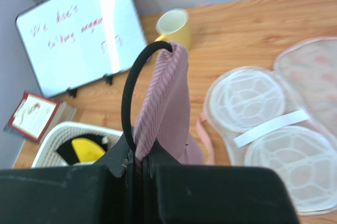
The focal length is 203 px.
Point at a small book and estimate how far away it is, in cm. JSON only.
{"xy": [35, 116], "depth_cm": 61.8}
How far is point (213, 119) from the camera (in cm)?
46.2
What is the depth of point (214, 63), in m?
0.54
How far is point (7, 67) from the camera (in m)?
0.71
